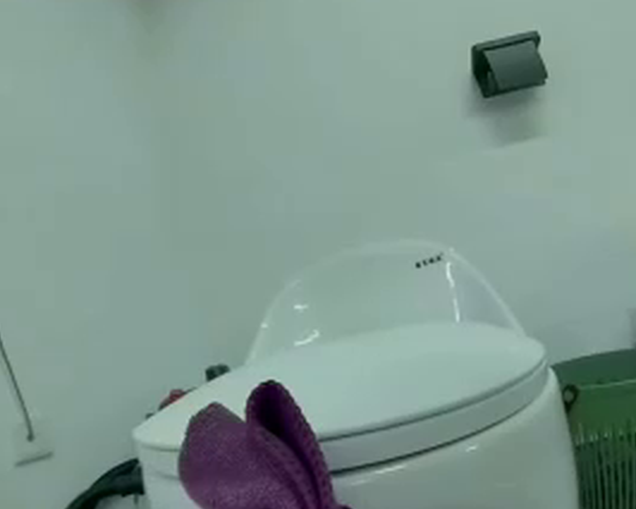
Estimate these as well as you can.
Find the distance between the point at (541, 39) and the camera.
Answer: 94 centimeters
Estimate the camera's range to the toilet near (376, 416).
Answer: 15 centimeters
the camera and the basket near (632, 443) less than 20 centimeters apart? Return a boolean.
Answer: false
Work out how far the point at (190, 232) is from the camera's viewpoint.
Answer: 122 centimeters
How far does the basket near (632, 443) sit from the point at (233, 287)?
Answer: 108 centimeters
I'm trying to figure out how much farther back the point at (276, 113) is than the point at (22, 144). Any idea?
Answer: 42 centimeters
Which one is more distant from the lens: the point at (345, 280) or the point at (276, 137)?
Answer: the point at (276, 137)
